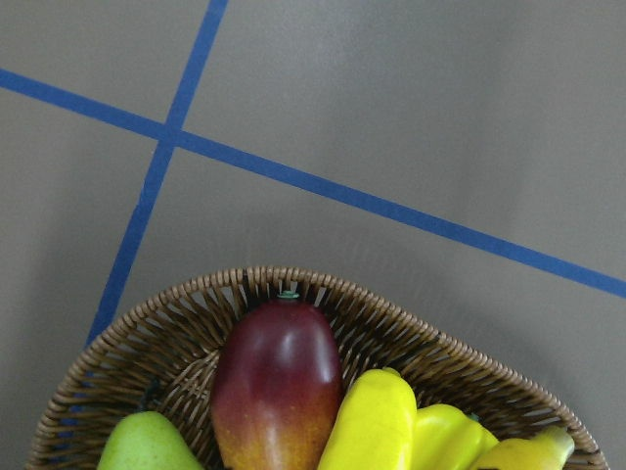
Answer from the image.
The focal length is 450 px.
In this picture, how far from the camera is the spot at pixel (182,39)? about 257 millimeters
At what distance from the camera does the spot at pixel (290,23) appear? about 262 millimeters
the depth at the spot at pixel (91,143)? about 253 millimeters
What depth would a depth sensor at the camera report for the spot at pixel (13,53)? about 250 millimeters
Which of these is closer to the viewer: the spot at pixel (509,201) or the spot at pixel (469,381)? the spot at pixel (469,381)
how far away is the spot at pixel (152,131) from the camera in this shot about 256 millimeters
